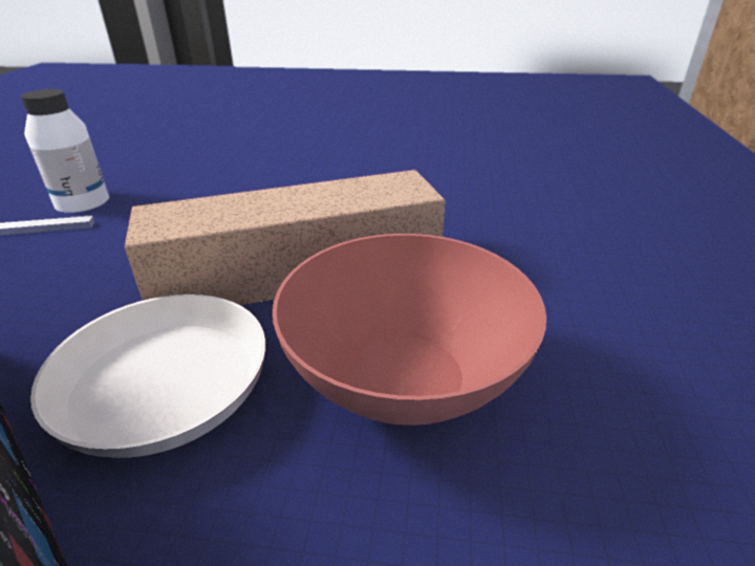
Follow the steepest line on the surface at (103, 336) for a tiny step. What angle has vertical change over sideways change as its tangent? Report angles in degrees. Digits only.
59
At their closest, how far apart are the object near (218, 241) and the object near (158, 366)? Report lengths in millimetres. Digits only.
6
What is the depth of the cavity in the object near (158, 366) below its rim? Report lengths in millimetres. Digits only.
16
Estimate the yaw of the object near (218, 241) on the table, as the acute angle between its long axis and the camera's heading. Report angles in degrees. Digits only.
73
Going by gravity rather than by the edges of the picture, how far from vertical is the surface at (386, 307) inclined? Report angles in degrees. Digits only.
43
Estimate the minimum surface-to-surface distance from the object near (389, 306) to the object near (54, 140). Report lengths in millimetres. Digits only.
276
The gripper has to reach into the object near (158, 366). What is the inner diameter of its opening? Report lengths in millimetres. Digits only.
106
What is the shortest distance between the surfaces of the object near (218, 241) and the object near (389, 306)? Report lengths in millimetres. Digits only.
33
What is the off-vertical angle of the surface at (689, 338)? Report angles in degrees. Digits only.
90
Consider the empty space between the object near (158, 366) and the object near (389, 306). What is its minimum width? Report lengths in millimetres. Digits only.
21
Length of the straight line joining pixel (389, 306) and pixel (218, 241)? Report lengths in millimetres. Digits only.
107
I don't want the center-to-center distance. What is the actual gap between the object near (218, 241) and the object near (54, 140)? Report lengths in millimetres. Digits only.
144
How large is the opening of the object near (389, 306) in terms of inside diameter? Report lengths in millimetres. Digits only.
122
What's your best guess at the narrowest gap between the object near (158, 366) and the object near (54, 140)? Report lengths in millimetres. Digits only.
200
